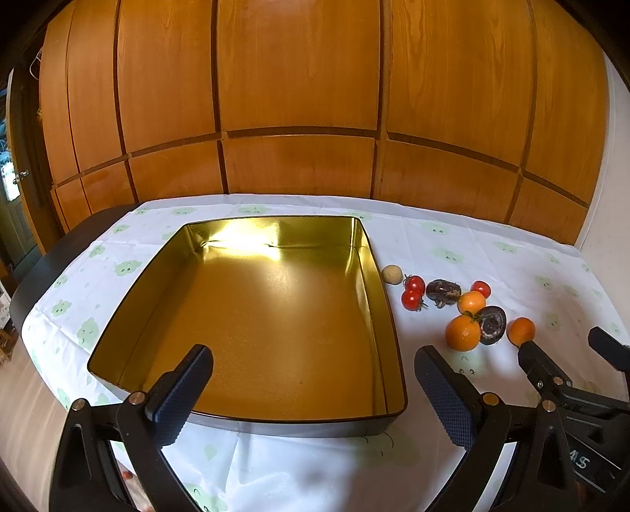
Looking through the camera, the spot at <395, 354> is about 17.0 cm away.
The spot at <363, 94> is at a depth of 40.3 cm.
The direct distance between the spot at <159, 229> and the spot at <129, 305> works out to 29.2 cm.
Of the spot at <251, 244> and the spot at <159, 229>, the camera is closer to the spot at <251, 244>.
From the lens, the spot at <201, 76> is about 40.0 cm away.
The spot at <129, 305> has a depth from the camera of 22.2 cm.
